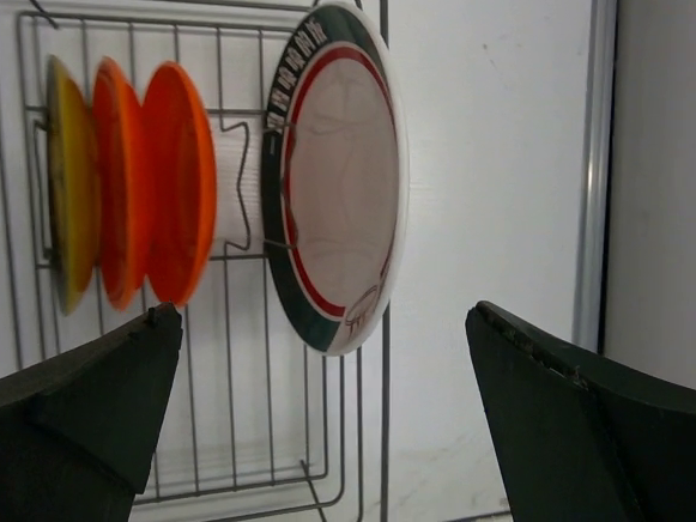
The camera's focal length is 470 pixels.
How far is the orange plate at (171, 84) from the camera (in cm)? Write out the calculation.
Actual size ≈ 13.1 cm
Edge pixels: (176, 63), (185, 301)
Apparent size = sqrt((185 - 176)^2 + (301 - 63)^2) = 238 px
Depth = focal length * actual size / apparent size = 470 * 13.1 / 238 = 25.9 cm
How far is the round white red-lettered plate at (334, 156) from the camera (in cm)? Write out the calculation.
Actual size ≈ 18.4 cm
Edge pixels: (334, 4), (334, 354)
Apparent size = 354 - 4 = 350 px
Depth = focal length * actual size / apparent size = 470 * 18.4 / 350 = 24.7 cm
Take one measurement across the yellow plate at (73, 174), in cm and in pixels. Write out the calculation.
Actual size ≈ 12.1 cm
Edge pixels: (69, 76), (77, 305)
Apparent size = sqrt((77 - 69)^2 + (305 - 76)^2) = 229 px
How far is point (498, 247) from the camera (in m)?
0.432
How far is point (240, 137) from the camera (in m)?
0.367
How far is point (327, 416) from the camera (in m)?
0.410
